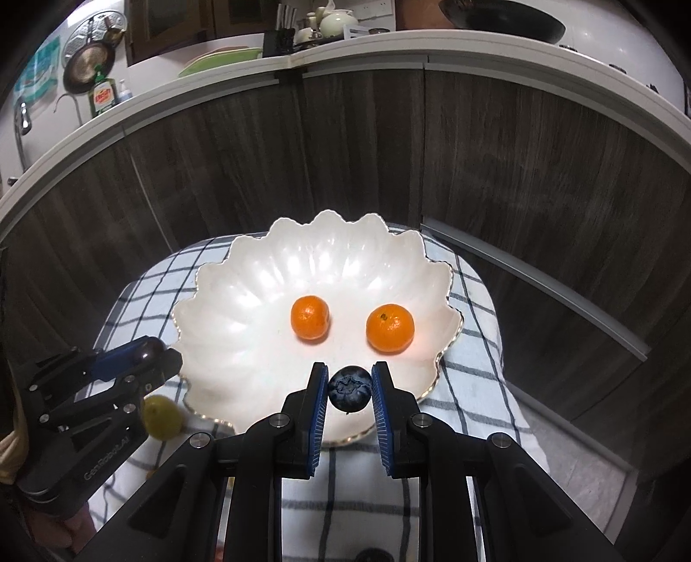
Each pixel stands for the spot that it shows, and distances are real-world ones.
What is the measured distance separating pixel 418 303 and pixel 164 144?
589 millimetres

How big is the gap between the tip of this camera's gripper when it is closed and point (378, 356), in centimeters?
12.9

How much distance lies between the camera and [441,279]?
9.63 inches

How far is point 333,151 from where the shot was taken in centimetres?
59.8

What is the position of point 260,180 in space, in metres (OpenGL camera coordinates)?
(-0.235, 0.310, -0.630)

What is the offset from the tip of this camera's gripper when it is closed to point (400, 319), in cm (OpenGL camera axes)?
(4.6, 1.7, -10.7)

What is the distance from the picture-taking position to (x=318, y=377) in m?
0.11

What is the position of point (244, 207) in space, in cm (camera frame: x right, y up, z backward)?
(-27.6, 23.9, -63.8)

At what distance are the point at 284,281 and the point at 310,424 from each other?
10.83 inches

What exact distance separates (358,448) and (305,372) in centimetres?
9.0

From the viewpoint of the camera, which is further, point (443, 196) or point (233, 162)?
point (233, 162)

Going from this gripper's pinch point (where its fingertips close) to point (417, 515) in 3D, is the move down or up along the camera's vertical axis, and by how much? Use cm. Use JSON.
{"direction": "down", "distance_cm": 13.2}

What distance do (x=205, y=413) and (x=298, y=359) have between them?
0.11m

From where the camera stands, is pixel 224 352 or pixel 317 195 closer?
pixel 224 352

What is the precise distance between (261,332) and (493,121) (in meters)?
0.45

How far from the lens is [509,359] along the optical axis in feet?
1.83

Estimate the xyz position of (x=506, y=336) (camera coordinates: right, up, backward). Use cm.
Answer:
(36.3, -8.9, -53.3)

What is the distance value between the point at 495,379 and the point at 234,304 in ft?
0.99

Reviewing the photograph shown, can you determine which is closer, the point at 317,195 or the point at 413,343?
the point at 413,343

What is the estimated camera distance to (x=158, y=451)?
0.19m

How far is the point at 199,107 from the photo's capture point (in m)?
0.41

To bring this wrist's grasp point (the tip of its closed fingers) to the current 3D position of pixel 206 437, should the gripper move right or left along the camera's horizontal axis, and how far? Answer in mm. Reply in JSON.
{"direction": "left", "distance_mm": 44}

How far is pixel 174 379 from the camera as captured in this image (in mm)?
252

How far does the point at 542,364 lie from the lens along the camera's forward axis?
0.48 meters

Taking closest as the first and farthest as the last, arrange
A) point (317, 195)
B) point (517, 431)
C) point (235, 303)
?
point (517, 431) < point (235, 303) < point (317, 195)

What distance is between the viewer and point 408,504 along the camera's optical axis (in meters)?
0.16

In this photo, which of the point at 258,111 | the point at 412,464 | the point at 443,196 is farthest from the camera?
the point at 258,111
